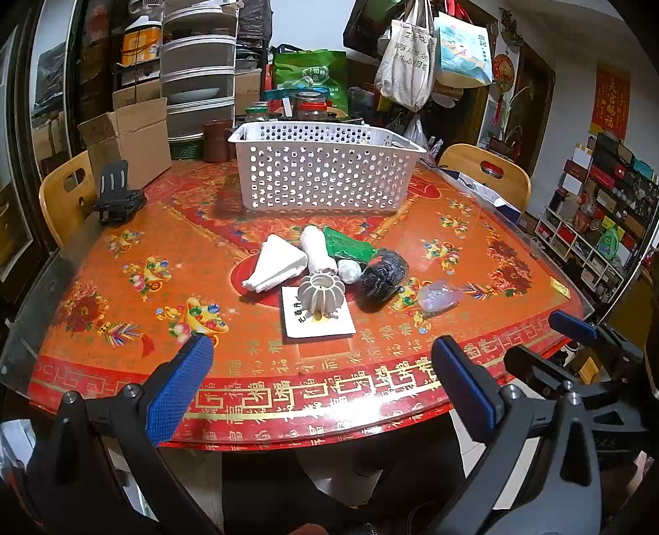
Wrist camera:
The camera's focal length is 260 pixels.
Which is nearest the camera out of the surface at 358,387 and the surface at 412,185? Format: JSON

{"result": "surface at 358,387"}

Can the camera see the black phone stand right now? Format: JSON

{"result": true}

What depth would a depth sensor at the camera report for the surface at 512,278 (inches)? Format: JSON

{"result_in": 13.0}

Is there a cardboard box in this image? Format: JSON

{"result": true}

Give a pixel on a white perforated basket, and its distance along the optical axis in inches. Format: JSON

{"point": [325, 171], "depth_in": 13.7}

